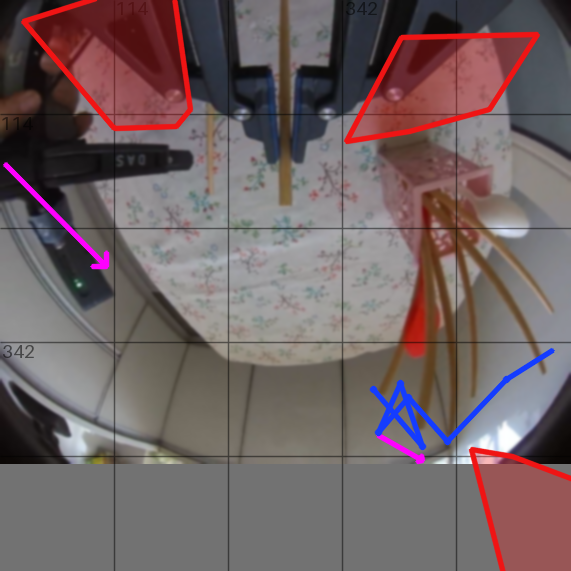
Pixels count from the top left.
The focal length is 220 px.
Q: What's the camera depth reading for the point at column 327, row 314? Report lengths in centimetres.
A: Close to 35.7 cm.
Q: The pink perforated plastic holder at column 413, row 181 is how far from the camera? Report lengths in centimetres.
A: Its depth is about 13.6 cm.
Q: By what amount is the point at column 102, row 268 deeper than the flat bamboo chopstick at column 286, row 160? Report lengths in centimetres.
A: 49.3 cm, approximately.
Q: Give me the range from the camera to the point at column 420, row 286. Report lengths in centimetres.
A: About 13.4 cm from the camera.
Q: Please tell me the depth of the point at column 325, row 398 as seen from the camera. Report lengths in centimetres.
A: Close to 64.2 cm.
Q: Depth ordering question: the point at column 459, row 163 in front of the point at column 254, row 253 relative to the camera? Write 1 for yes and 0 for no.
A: 1
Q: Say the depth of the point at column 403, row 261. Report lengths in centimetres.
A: 28.7 cm from the camera.
